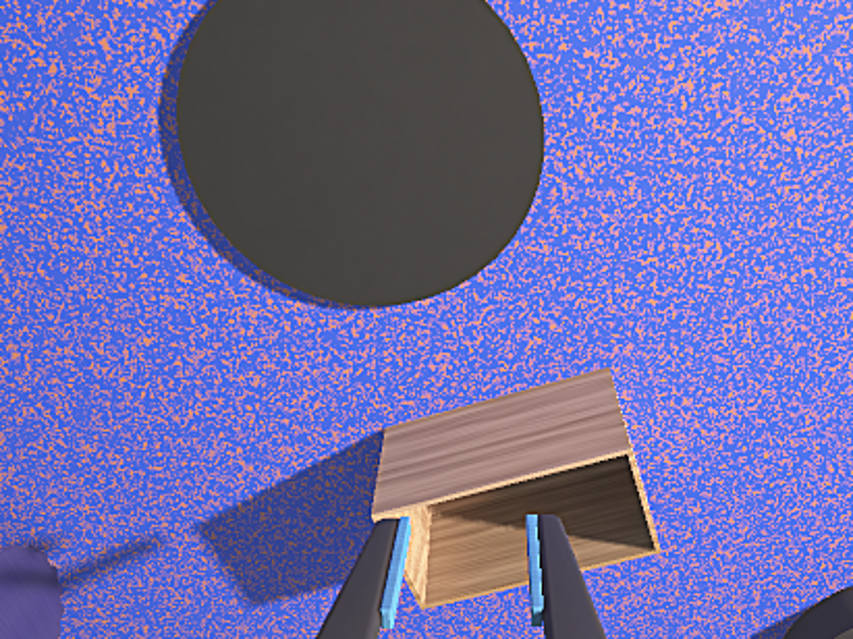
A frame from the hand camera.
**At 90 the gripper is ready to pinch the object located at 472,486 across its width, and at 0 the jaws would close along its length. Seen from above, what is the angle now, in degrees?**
16 degrees.

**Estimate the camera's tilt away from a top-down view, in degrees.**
30 degrees.

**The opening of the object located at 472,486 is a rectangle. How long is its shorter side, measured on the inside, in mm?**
40 mm.

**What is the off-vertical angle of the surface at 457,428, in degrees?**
0 degrees.

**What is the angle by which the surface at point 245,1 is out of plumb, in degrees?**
90 degrees.

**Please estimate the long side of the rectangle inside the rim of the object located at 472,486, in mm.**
76 mm.

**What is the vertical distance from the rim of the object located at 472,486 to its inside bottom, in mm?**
41 mm.

